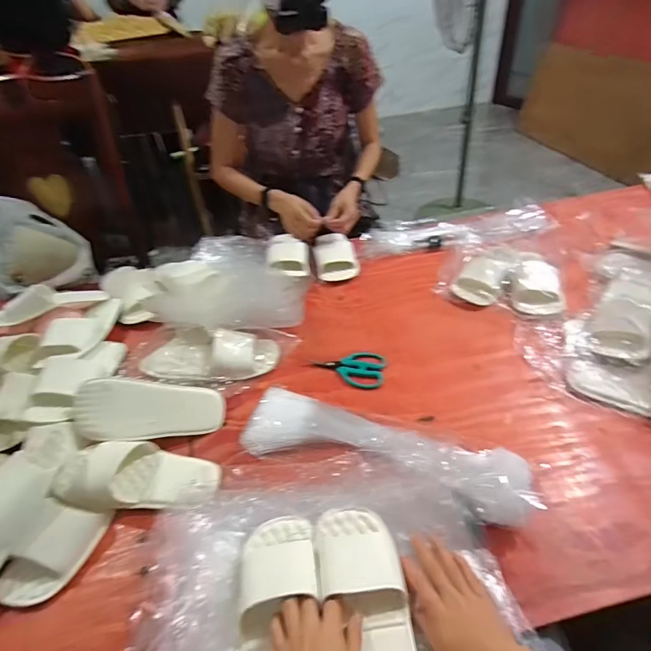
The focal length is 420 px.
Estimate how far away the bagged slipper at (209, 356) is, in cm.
79.8
